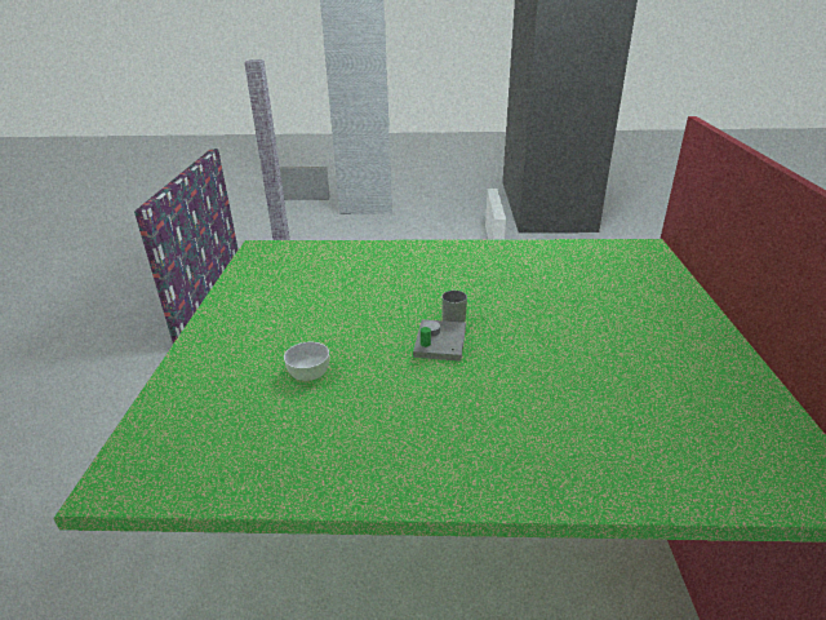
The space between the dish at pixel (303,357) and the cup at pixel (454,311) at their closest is 270 millimeters.
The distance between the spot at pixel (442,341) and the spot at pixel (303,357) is 277 millimeters.
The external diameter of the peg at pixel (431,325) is 36 millimeters.
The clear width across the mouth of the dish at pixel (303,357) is 82 millimeters.
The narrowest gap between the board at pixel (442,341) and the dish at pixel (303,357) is 164 millimeters.
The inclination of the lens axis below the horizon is 31 degrees.
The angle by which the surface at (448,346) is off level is 1 degree.
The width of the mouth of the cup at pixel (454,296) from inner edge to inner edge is 52 millimeters.
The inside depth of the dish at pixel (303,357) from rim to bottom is 28 millimeters.
